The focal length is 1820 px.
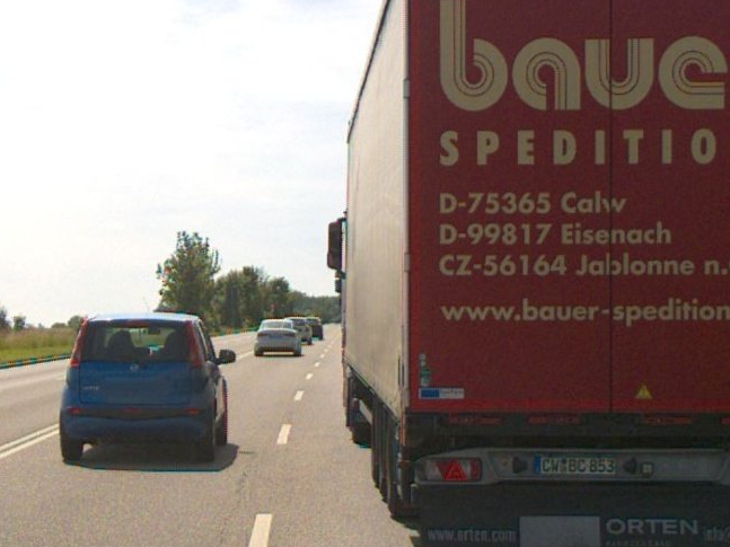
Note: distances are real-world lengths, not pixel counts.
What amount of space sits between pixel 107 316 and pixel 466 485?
817cm

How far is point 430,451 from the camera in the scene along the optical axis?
40.4 feet

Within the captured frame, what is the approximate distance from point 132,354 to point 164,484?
2.12 m

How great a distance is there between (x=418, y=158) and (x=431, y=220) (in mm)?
377

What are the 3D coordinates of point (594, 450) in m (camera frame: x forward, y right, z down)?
(13.32, 1.63, 1.21)

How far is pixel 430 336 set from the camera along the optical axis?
11.0 m

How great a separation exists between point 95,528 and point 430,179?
13.1ft

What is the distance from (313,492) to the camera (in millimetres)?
16174

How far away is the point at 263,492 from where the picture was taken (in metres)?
16.2

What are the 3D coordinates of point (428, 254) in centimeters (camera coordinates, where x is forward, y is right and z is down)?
(1109, 38, -11)

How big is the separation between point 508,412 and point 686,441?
80.8 inches

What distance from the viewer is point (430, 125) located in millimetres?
11107

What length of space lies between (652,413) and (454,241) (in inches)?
60.4

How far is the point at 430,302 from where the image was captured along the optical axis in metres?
11.0

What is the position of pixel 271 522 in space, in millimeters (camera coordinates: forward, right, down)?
(13716, -703, 1795)

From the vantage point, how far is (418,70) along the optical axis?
11.0 metres

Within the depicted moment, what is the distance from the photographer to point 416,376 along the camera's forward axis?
36.2 ft

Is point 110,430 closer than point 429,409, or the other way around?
point 429,409

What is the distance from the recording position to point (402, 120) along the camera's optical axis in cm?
1130
